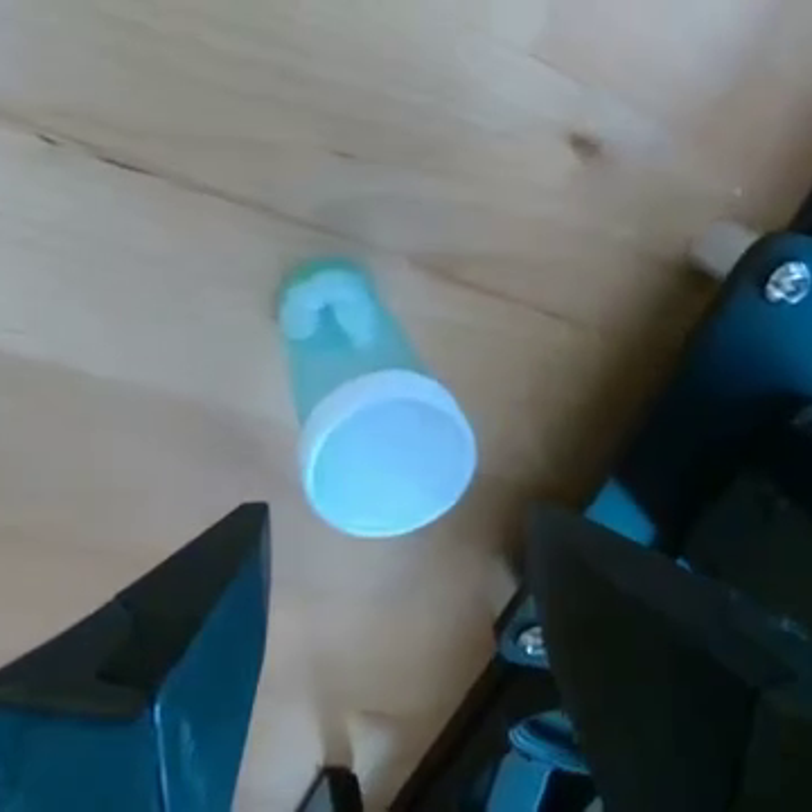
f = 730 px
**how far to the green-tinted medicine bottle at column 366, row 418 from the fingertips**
~0.7in.

